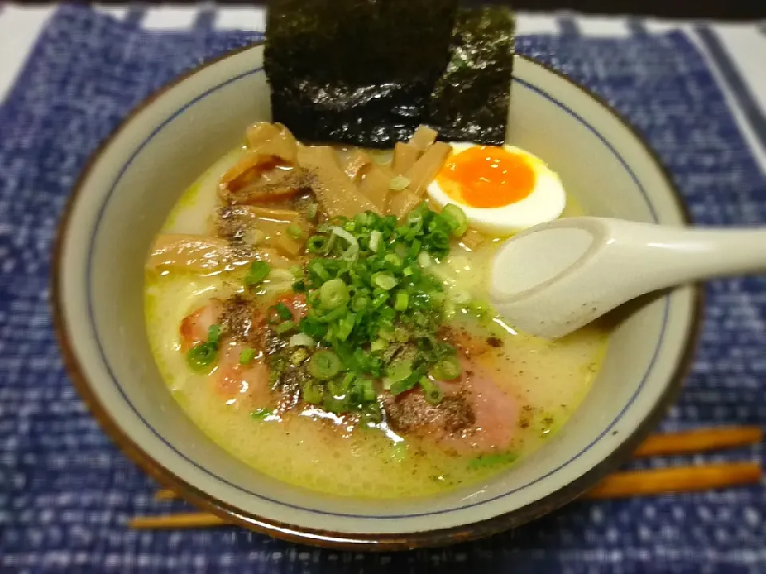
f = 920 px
Point (x=719, y=105) and the wooden chopstick at (x=602, y=491): which one is nearer to the camera? Answer: wooden chopstick at (x=602, y=491)
Give the depth of the soft boiled egg half relative to the camera. Measure in centimetres. Just the number. Answer: 34.0
please estimate depth for point (x=761, y=398)
Measure in centimetres. Just the number. Answer: 32.4
depth of point (x=649, y=397)
Measure in centimetres. Just the number. Answer: 25.2
How far away from the viewer does point (x=45, y=352) sit in centimetres? Just the number. Answer: 32.9
Now find how far the wooden chopstick at (x=602, y=491) is from the soft boiled egg half at (x=499, y=187). Measure in centimetres. Just the number. Answer: 11.4
